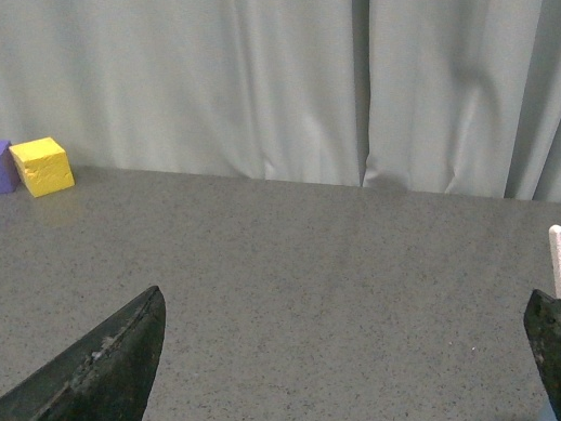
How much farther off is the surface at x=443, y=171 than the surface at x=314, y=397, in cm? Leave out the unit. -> 29.0
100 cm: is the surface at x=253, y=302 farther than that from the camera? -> no
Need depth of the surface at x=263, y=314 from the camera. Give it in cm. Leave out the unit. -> 45.6
